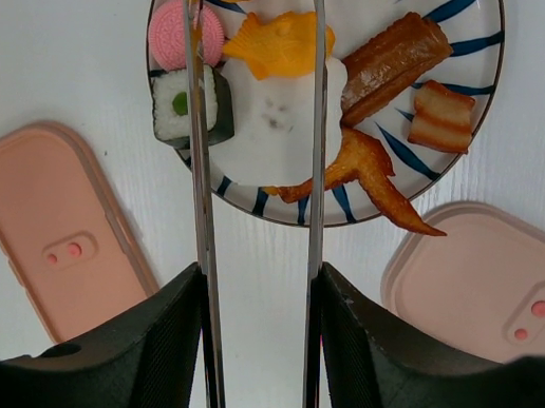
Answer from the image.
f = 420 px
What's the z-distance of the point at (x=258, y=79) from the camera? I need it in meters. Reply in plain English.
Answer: It's about 0.236 m away.
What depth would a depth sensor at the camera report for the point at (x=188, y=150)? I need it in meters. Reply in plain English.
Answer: Around 0.257 m.
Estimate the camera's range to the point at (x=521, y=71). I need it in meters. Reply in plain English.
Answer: The camera is 0.237 m from the point at (x=521, y=71).
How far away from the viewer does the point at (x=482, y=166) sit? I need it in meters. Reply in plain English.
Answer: The camera is 0.252 m from the point at (x=482, y=166).
